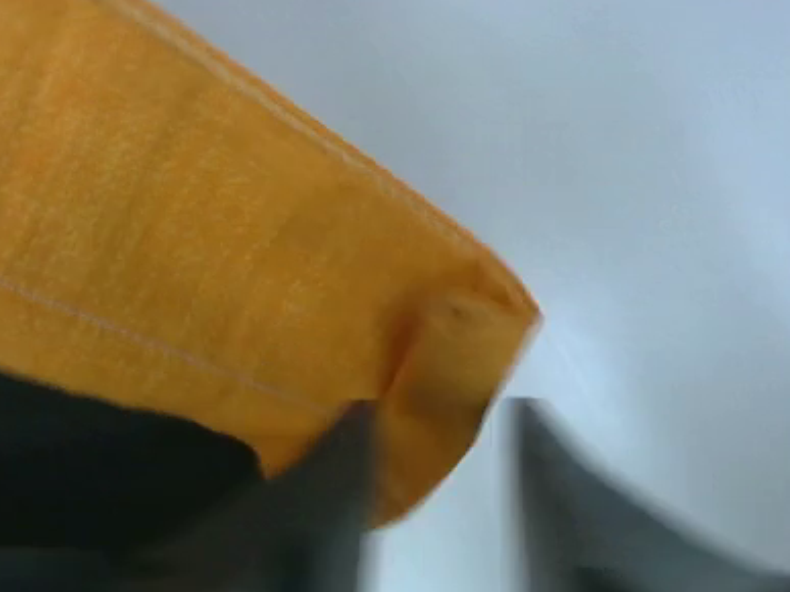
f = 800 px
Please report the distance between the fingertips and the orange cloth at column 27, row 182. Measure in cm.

~12.6 cm.

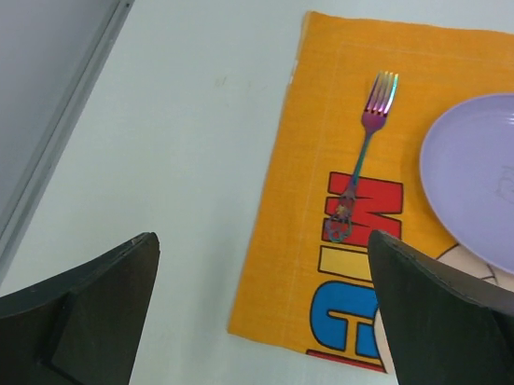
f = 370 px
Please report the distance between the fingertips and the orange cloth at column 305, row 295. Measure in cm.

~19.4 cm.

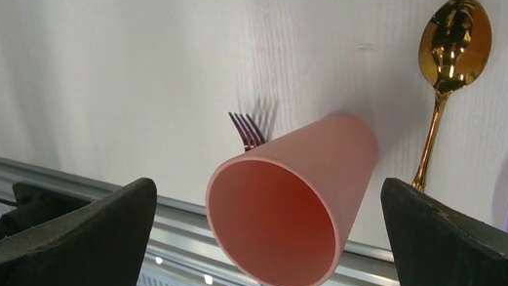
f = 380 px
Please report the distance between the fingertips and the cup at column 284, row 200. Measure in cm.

~12.5 cm.

